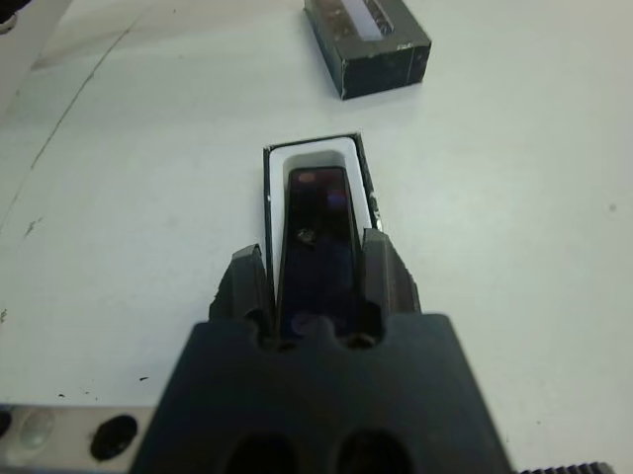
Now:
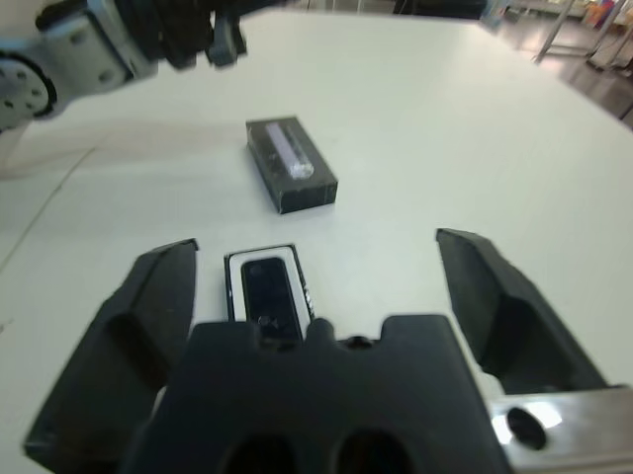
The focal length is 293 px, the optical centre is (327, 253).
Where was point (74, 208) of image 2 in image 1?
[105, 98]
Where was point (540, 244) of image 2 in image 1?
out of view
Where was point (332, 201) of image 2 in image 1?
[419, 80]
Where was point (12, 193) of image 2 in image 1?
[47, 84]
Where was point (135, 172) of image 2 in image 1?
[170, 52]
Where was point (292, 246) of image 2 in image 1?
[355, 137]
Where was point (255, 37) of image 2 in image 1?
out of view
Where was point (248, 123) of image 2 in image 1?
out of view
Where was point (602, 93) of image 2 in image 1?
out of view
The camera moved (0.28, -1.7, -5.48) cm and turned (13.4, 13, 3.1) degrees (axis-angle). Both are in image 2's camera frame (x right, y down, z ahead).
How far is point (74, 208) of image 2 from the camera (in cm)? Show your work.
Match in image 1: (105, 98)
Lens distortion: small
Corrected for the turn = (105, 98) rotated by (-13.4, -13, -3.1) degrees = (0, 168)
Shift in x = 0 - 74 = -74 px
Pixels from centre = 0 - 327 = -327 px
Depth = (focal length * move right - pixels from centre * move ahead) / shift = (293 * 0.28 - (-327) * (-5.48)) / (-74) = (82.04 - 1791.96) / (-74) = -1709.92 / (-74) = 23.1 cm
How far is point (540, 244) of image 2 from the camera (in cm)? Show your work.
Match in image 1: out of view, so can't triangulate
Estimated depth: about 26.4 cm
